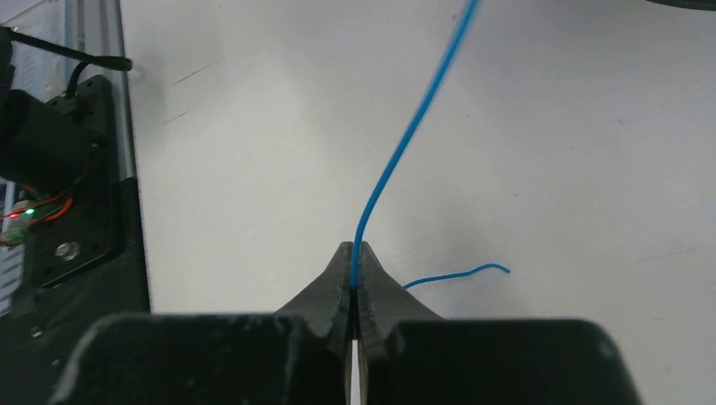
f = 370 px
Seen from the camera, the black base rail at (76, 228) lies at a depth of 0.271 metres.
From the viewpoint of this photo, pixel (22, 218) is 0.285 metres away.
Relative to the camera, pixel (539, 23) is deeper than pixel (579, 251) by 0.063 metres.
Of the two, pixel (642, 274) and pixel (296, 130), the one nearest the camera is pixel (642, 274).
